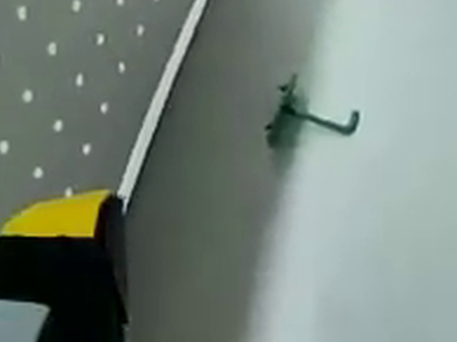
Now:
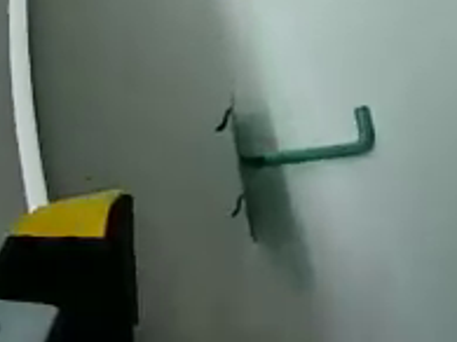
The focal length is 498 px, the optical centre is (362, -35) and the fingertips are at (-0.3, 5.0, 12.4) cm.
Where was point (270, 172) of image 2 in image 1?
[294, 120]
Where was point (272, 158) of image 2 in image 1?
[299, 113]
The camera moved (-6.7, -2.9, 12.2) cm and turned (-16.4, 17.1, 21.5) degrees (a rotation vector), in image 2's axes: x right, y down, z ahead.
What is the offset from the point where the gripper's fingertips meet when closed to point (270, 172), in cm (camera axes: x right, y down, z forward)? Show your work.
In image 1: (294, 120)
Lens distortion: noticeable, but triangulation still works here
Corrected for the turn = (294, 120) rotated by (16.4, -17.1, -21.5) degrees = (181, 23)
Disparity in y = 23 - 172 = -149 px
Pixels from centre = 23 - (-35) = 58 px
Depth = (focal length · move down - pixels from centre · move ahead) / disparity = (498 · (-2.9) - 58 · 12.2) / (-149) = (-1444.2 - 707.6) / (-149) = -2151.8 / (-149) = 14.4 cm
Right of the camera ≈ -2.9 cm
Down from the camera ≈ 6.5 cm
Offset = (right, down, depth) - fingertips = (-2.9, 6.5, 14.4) - (-0.3, 5.0, 12.4) = (-2.6, 1.5, 2.0) cm
Is that point where the fingertips would close? no
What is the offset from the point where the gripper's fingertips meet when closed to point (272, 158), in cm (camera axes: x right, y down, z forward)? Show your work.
In image 1: (299, 113)
Lens distortion: noticeable, but triangulation still works here
Corrected for the turn = (299, 113) rotated by (16.4, -17.1, -21.5) degrees = (183, 15)
Disparity in y = 15 - 158 = -143 px
Pixels from centre = 15 - (-35) = 50 px
Depth = (focal length · move down - pixels from centre · move ahead) / disparity = (498 · (-2.9) - 50 · 12.2) / (-143) = (-1444.2 - 610) / (-143) = -2054.2 / (-143) = 14.4 cm
Right of the camera ≈ -2.8 cm
Down from the camera ≈ 5.9 cm
Offset = (right, down, depth) - fingertips = (-2.8, 5.9, 14.4) - (-0.3, 5.0, 12.4) = (-2.5, 0.9, 2.0) cm
Is that point where the fingertips would close? no
